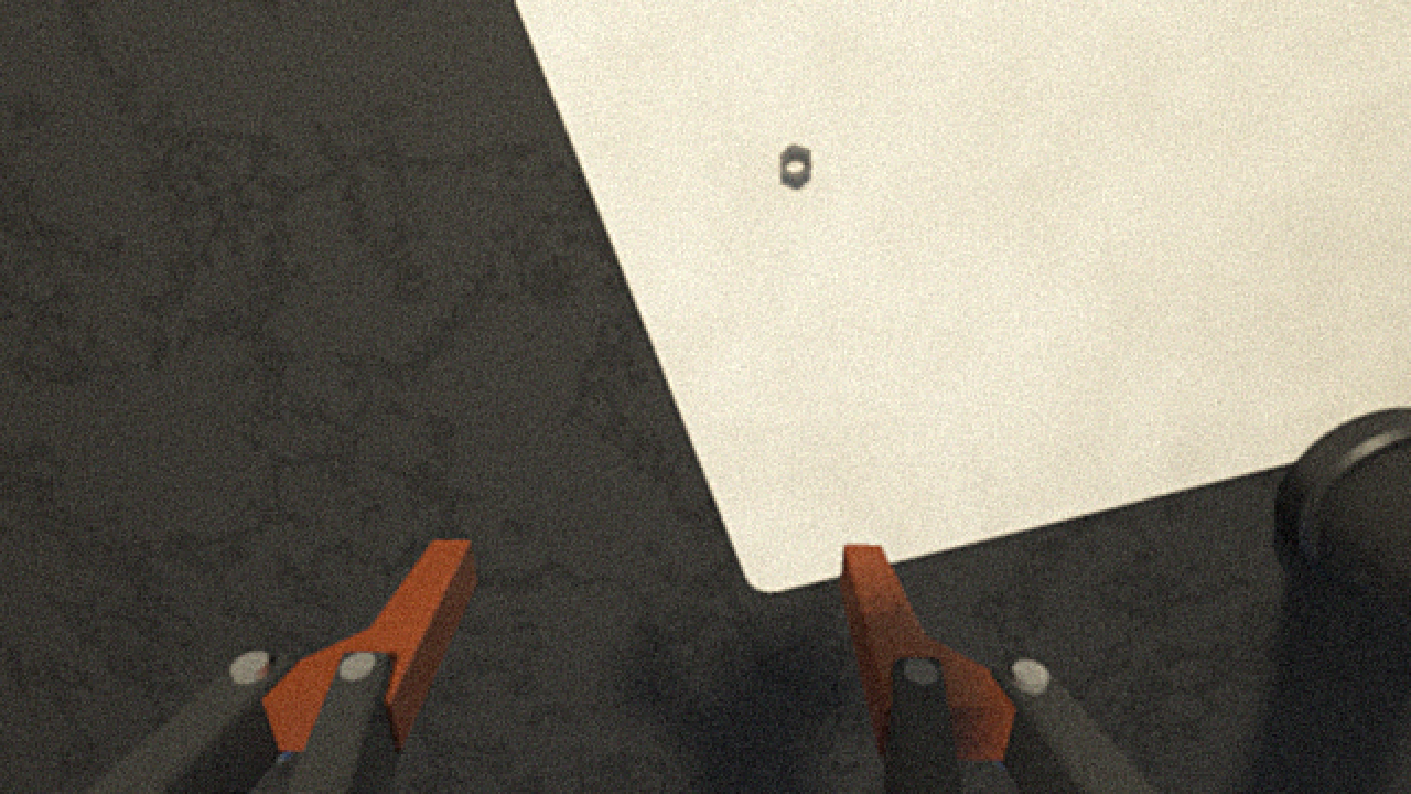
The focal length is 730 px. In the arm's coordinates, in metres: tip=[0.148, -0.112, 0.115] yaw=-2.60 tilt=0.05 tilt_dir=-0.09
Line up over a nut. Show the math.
Nut: pixel (808, 164)
Going straight down, the gripper lands at: (711, 278)
Error right in the image ≈ 0.040 m
Error up in the image ≈ 0.051 m
Image right, in the arm's axes = (cos(yaw), sin(yaw)) = (cos(-2.60), sin(-2.60)) = (-0.857, -0.516)
Image up, in the arm's axes = (-sin(yaw), cos(yaw)) = (0.516, -0.857)
Move = error right × image right + error up × image up = 0.040 × (-0.857, -0.516) + 0.051 × (0.516, -0.857) = (-0.008, -0.064) m
New position = tip + move = (0.148, -0.112) + (-0.008, -0.064) = (0.140, -0.176) m
Distance to move = √((-0.008)² + (-0.064)²) = 0.064 m
Lined up already (within 0.02 m)? 0.064 ≥ 0.02, so no
